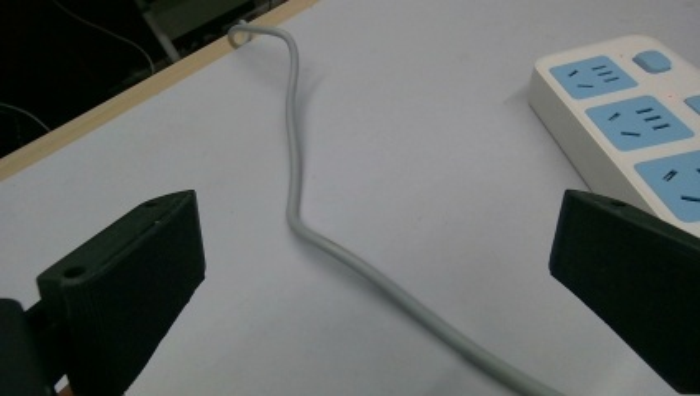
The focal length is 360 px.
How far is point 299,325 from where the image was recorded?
18.5cm

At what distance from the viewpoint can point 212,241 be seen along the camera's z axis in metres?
0.23

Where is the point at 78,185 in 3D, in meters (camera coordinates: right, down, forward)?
(-0.235, -0.011, 0.308)

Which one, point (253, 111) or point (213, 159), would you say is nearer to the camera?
point (213, 159)

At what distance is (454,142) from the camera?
24.0 cm

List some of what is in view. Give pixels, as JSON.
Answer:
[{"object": "cable", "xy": [329, 245]}]

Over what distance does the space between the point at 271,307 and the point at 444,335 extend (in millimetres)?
92

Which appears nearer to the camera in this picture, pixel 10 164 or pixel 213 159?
pixel 213 159

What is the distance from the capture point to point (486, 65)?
0.28 metres

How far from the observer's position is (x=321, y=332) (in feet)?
0.59

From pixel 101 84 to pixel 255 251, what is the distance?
1.73 m

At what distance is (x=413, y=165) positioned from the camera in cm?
23.5

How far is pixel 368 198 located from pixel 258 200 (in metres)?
0.08

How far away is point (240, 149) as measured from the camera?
288mm

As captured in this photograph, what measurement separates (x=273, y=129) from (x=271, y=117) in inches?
0.67

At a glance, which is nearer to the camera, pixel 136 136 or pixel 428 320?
pixel 428 320

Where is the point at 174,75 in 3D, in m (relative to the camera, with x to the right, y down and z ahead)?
(-0.203, -0.142, 0.410)

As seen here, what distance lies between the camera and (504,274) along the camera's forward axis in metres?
0.18
